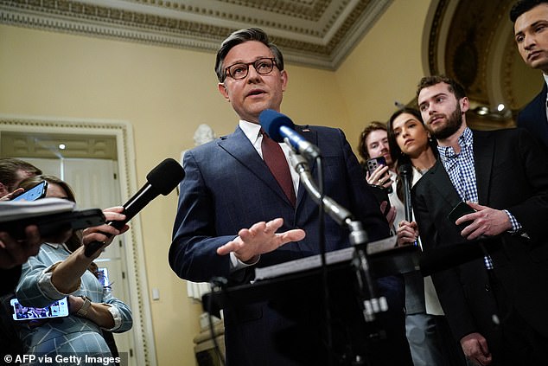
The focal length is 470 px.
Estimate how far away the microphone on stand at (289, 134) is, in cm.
111.2
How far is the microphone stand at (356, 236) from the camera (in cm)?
82.3
